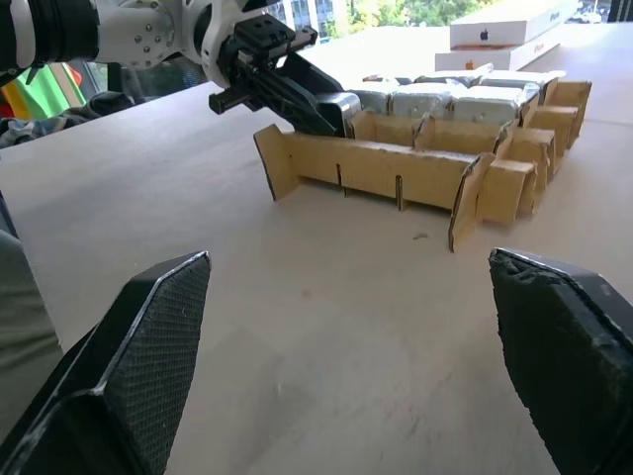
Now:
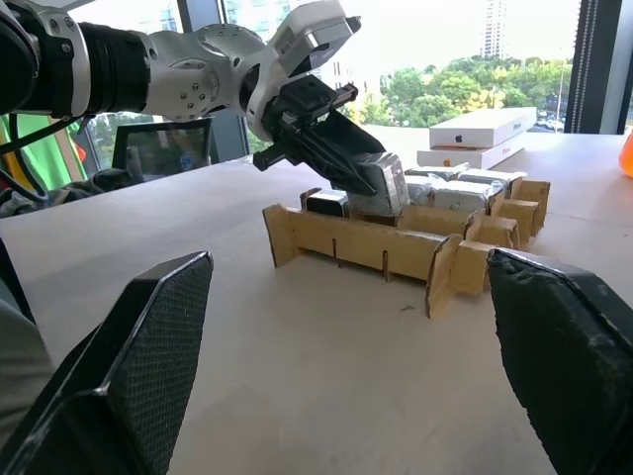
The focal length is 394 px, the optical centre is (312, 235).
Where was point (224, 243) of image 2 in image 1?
[221, 170]
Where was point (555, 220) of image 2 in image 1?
[592, 128]
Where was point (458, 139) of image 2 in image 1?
[483, 35]
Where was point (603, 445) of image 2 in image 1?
on the gripper
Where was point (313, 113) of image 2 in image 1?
moved
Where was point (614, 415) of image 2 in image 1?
on the gripper
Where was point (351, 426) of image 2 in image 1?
[358, 374]
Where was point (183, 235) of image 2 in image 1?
[179, 162]
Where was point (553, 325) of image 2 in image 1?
on the gripper
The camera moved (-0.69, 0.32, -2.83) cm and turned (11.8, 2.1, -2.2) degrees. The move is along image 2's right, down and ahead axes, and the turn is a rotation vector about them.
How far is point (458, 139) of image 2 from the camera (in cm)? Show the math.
Match in image 1: (483, 35)
Lens distortion: small
Corrected for the turn = (483, 35) rotated by (-11.8, -2.1, 2.2) degrees = (460, 136)
Parallax in y = 136 - 139 = -3 px, too small to triangulate
Depth by eye ≈ 51.0 cm
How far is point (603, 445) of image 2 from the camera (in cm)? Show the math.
Match in image 1: it moves with the camera, so can't triangulate
Depth by eye ≈ 5.9 cm
